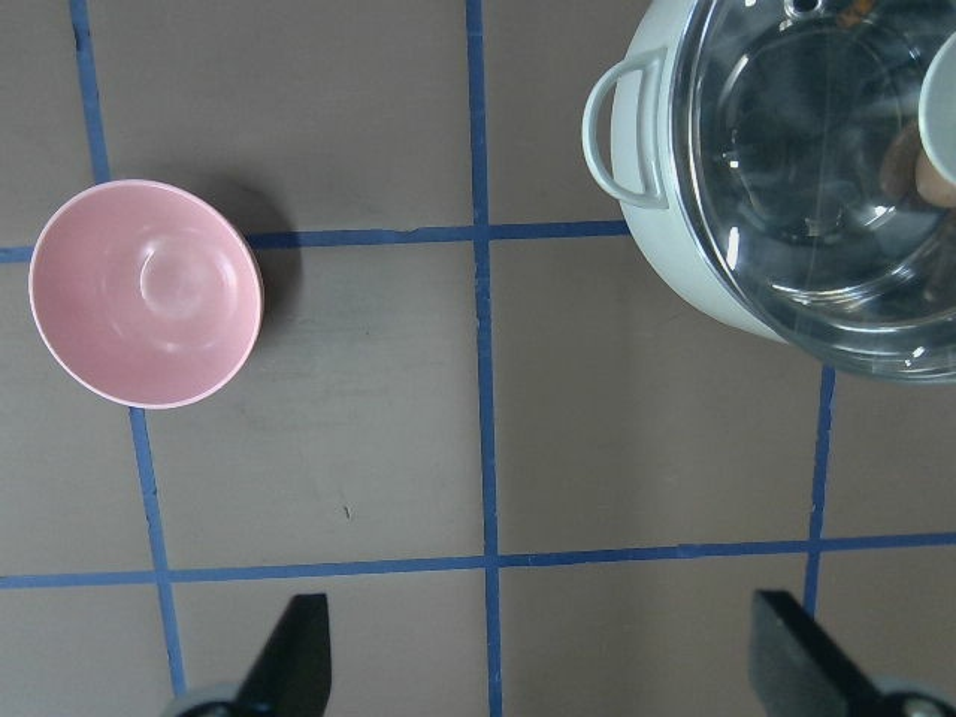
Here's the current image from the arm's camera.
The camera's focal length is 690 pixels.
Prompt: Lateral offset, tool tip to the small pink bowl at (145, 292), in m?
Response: 0.231 to the left

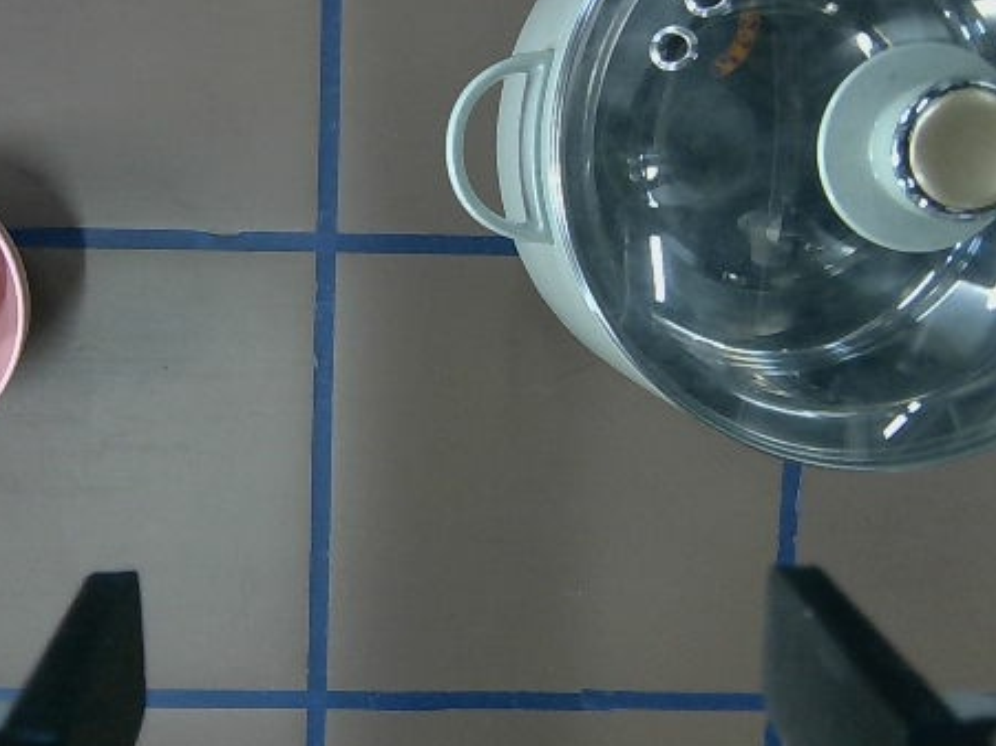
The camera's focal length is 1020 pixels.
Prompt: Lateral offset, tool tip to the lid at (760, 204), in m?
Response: 0.164 to the right

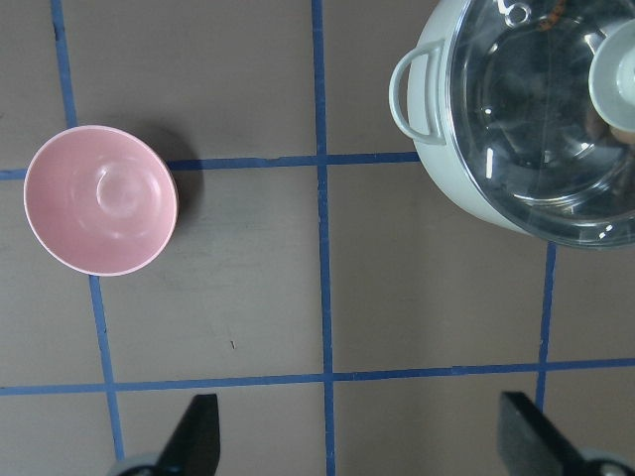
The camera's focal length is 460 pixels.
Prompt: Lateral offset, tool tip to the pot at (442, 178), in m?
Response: 0.090 to the right

